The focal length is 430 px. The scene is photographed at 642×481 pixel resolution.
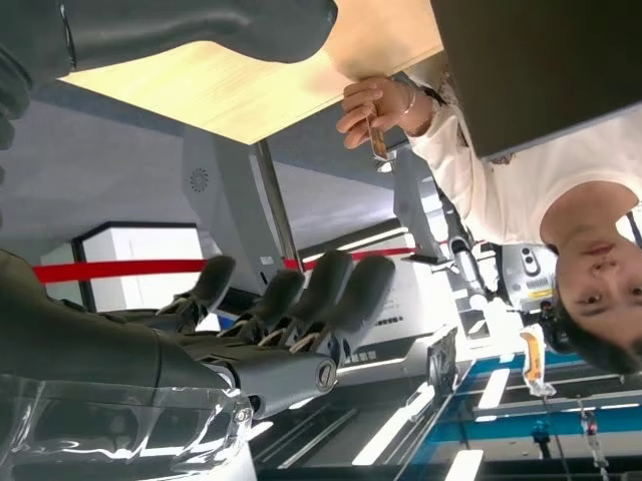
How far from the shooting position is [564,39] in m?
0.244

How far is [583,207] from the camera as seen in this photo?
0.795 meters

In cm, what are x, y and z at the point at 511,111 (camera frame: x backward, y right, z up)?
(-24.4, 10.4, 7.1)

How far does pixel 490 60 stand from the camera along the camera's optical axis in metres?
0.262

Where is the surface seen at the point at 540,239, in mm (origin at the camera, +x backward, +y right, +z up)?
(-870, 427, 1)

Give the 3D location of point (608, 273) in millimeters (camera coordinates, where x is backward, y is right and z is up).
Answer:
(-692, 444, -51)

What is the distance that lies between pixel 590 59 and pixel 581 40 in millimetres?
14

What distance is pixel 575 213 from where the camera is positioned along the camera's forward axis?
31.48 inches

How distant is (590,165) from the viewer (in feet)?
2.596

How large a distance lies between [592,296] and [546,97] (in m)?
0.582

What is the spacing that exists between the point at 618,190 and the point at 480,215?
230 mm

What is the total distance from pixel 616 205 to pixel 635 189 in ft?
0.168

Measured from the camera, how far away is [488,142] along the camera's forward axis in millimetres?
244

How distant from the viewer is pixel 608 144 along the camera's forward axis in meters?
0.778

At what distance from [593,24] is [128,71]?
415 millimetres

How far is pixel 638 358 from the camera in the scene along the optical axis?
67.5 centimetres

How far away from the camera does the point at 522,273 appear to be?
1.989 meters

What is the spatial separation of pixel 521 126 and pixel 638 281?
0.587 metres
